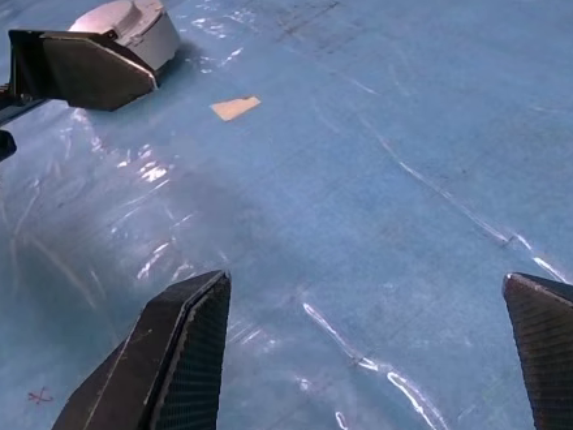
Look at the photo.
At what distance from the camera does the spot at [42, 257] appear? Answer in a sentence.
The depth of the spot at [42, 257] is 27.2 centimeters.
How far is the spot at [491, 26] to the spot at [42, 257]? Answer in a sentence.
Going straight from the spot at [491, 26] to the spot at [42, 257] covers 27.3 centimeters.
How far are the spot at [268, 266] and the spot at [139, 130] from each other? Answer in a sentence.
The spot at [139, 130] lies at a distance from the spot at [268, 266] of about 15.8 centimeters.
Where along the depth axis is the spot at [139, 130], counting from the camera? Answer in a sentence.
Along the camera's viewing axis, the spot at [139, 130] is 33.0 centimeters out.
Let me know whether the spot at [249, 24] is farther from the camera than 76 centimeters. Write 1 for yes and 0 for no.
0
Estimate the camera's range to the spot at [268, 266]. Answer in a sentence.
From the lens, the spot at [268, 266] is about 21.9 centimeters away.
Check if the spot at [380, 193] is closer to camera than the spot at [491, 26]. Write 1 for yes and 0 for no.
1
Roughly how far is the spot at [380, 193] from the spot at [232, 159] in the actual scene? Answer in a sentence.
distance from the spot at [380, 193] to the spot at [232, 159] is roughly 8.9 centimeters
